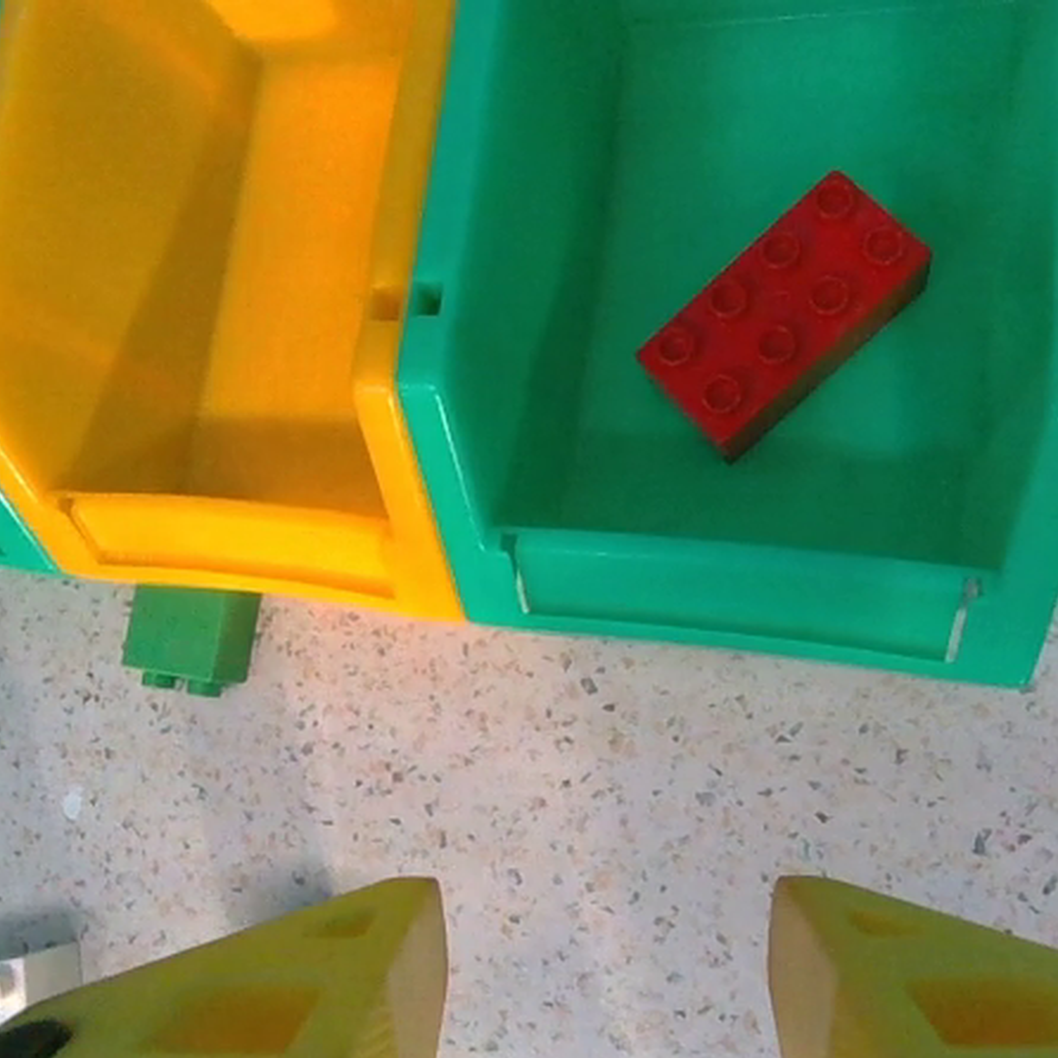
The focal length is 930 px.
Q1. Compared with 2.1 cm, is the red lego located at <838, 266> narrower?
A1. no

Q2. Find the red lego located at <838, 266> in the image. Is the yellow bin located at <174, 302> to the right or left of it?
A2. left

